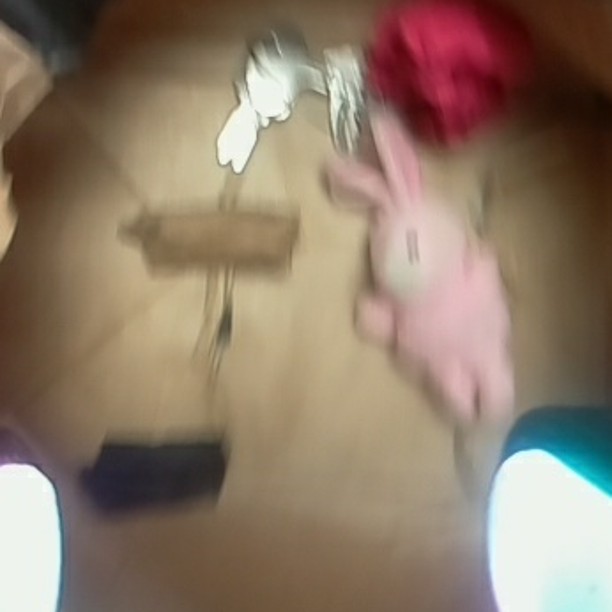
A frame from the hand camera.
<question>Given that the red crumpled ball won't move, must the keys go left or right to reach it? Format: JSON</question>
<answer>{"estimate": "right"}</answer>
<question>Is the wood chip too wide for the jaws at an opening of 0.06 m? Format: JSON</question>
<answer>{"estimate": false}</answer>
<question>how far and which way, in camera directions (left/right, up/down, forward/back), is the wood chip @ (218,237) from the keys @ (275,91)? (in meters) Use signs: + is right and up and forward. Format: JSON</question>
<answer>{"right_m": -0.022, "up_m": -0.058, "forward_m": -0.003}</answer>
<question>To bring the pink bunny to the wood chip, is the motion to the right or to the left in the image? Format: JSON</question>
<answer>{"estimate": "left"}</answer>
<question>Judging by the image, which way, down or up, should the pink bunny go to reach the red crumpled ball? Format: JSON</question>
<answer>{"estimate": "up"}</answer>
